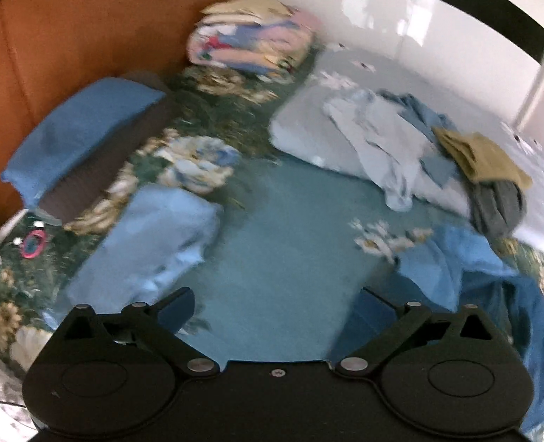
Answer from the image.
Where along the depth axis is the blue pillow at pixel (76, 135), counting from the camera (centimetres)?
The camera sees the blue pillow at pixel (76, 135) at a depth of 40.3 cm.
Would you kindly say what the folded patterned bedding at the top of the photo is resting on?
It is resting on the bed.
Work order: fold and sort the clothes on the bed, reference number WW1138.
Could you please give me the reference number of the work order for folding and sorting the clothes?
It is WW1138.
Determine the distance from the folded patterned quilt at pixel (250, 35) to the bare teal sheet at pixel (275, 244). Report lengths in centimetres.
Between the folded patterned quilt at pixel (250, 35) and the bare teal sheet at pixel (275, 244), the distance is 79.4 cm.
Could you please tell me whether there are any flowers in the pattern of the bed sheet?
Yes, the bed sheet has flowers in its pattern.
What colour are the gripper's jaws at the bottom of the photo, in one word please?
Black
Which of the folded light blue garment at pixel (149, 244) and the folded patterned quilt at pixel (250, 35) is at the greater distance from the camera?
Of the folded light blue garment at pixel (149, 244) and the folded patterned quilt at pixel (250, 35), the one sitting further away is the folded patterned quilt.
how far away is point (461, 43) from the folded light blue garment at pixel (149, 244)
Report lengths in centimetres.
The folded light blue garment at pixel (149, 244) and point (461, 43) sit about 197.3 cm from each other.
